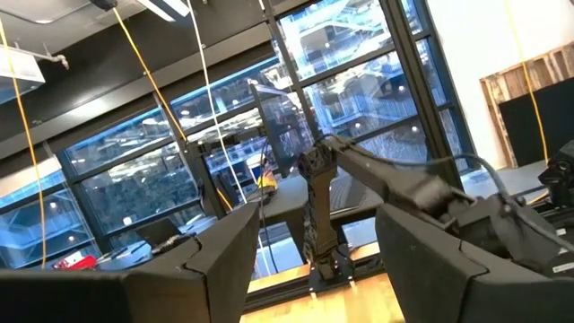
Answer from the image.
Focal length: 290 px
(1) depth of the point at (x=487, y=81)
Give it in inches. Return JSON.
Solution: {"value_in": 117.3}
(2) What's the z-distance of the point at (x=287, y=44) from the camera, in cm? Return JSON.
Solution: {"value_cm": 304.1}
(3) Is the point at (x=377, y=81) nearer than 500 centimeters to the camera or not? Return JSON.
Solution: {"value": true}
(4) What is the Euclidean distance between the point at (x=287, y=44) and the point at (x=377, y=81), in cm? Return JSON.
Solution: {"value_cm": 102.8}
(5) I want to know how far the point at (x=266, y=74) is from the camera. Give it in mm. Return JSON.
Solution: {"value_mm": 3093}
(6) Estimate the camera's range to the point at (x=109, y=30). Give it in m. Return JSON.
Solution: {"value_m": 3.144}
